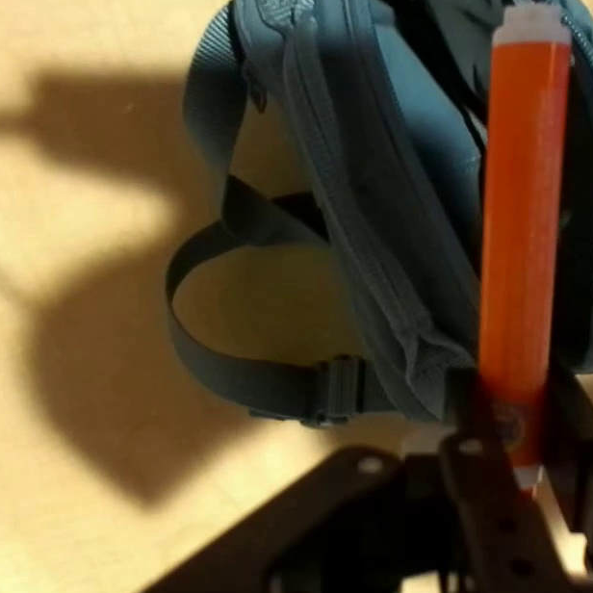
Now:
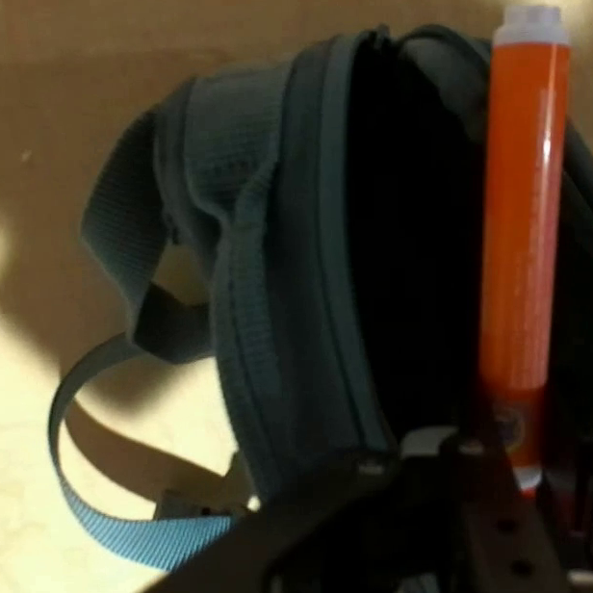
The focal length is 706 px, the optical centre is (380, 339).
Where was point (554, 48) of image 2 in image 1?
moved
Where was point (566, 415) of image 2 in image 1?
on the gripper
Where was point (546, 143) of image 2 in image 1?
moved
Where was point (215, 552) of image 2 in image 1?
on the gripper
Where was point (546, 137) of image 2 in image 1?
moved
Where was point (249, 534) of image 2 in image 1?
on the gripper
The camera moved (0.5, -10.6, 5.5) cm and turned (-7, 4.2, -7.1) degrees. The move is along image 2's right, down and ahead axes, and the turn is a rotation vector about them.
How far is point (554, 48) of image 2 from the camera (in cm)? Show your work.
In image 1: it moved, so can't triangulate
Estimated depth ≈ 13.6 cm
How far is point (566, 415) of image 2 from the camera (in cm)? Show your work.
In image 1: it moves with the camera, so can't triangulate
Estimated depth ≈ 14.4 cm
